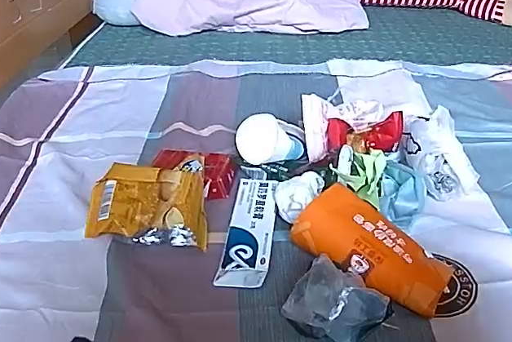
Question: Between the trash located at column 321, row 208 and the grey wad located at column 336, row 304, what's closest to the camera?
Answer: The grey wad.

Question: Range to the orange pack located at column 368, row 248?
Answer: 41.2 cm.

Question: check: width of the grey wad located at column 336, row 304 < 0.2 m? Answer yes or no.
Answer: Yes.

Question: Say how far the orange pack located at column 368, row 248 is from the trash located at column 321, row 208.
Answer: 5.4 cm.

